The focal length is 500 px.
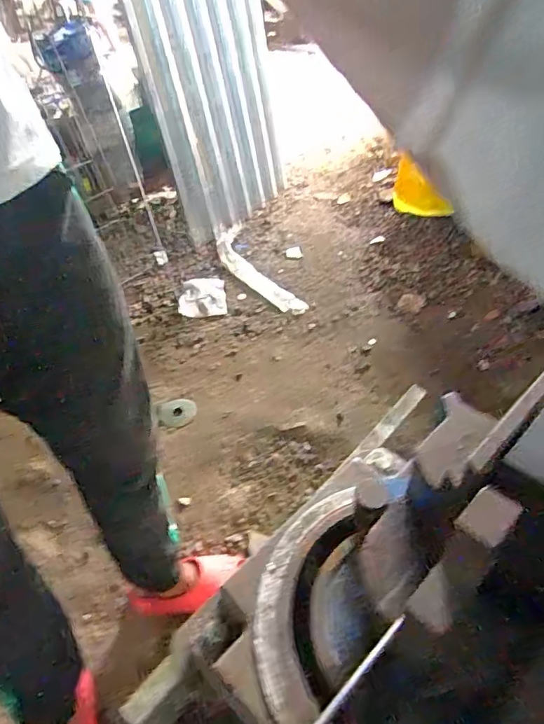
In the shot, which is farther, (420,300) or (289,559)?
(420,300)

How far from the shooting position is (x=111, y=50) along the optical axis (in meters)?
1.791

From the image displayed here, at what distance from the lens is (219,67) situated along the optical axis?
1.776 meters

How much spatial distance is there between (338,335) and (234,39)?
1158 mm

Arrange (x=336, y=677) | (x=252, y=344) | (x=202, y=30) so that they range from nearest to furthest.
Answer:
(x=336, y=677)
(x=252, y=344)
(x=202, y=30)

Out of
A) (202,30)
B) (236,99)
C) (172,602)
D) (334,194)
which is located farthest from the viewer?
(334,194)

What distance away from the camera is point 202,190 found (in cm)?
183.1

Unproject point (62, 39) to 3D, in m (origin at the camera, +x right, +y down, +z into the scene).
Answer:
(-0.665, -1.026, 1.579)

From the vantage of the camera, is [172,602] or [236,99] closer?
[172,602]

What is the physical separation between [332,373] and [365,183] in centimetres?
113.1

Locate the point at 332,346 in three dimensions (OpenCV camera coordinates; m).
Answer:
(0.186, -0.046, 1.526)

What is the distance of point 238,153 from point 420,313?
959 mm

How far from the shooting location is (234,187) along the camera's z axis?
1.940m

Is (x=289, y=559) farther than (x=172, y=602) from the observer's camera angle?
No

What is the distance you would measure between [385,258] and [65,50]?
124.3 centimetres

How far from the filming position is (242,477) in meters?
1.199

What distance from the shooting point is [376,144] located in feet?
7.730

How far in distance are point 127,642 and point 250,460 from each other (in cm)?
45.9

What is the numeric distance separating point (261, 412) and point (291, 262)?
73.1 cm

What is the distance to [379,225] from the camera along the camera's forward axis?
1922 millimetres

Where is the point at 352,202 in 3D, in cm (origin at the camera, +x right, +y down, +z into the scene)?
(33.3, -65.8, 204.2)

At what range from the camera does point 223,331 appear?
1570mm

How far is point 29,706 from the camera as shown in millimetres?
669
